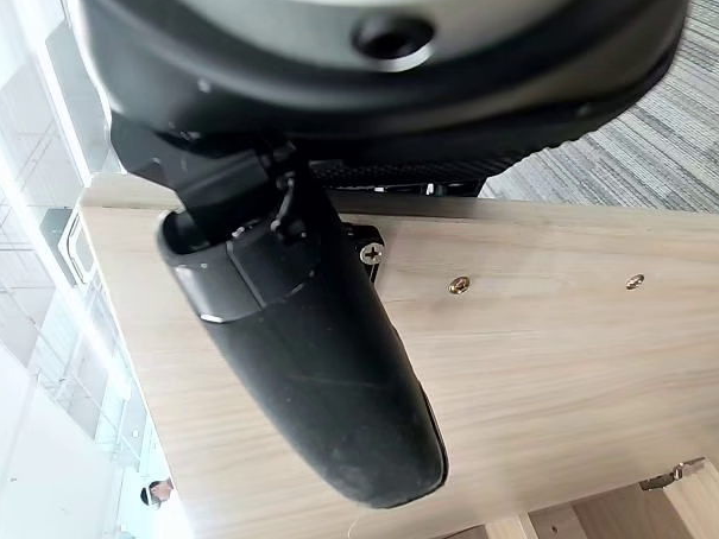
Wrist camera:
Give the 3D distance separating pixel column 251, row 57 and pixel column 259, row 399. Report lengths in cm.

5.5 centimeters.

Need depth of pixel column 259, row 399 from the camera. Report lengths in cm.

6.6 centimeters.

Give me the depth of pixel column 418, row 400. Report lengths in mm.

74 millimeters.

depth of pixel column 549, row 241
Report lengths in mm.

130 millimeters.

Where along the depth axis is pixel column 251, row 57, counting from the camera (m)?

0.045 meters.

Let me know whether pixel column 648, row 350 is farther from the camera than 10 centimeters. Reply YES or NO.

YES.

